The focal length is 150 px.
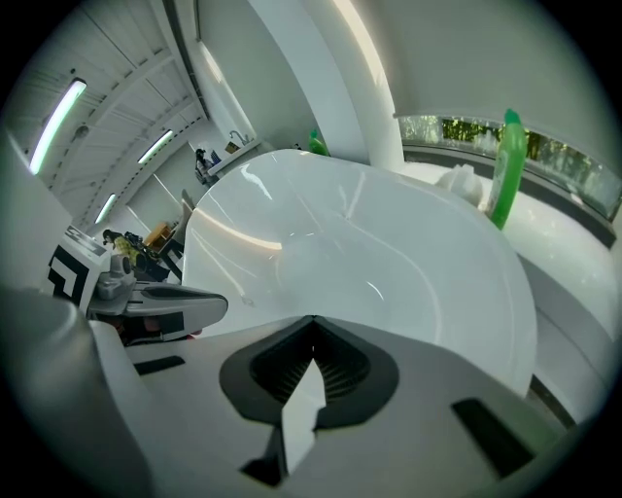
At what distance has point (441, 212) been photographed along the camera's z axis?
0.671 ft

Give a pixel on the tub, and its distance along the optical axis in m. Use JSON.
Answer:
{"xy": [390, 253], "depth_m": 0.400}

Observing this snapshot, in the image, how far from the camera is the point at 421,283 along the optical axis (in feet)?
0.993

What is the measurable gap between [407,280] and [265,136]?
65.85 inches

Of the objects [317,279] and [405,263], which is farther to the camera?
[317,279]

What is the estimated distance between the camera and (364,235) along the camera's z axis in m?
0.482

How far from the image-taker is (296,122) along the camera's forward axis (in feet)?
2.514

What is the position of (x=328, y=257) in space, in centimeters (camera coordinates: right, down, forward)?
(7.4, 5.7, 68.6)

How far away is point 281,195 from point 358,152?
20.63 inches

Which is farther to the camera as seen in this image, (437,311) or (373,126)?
(373,126)

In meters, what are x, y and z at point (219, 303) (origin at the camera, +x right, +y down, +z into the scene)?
(-0.099, 0.062, 0.134)

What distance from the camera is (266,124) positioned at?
106.6 centimetres

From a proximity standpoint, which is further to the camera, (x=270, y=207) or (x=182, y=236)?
(x=270, y=207)

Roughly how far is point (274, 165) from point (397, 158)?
629 millimetres

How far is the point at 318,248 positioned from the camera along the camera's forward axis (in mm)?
748

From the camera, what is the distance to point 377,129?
35.7cm

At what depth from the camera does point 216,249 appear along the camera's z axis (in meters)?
0.604

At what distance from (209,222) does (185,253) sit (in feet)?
1.108
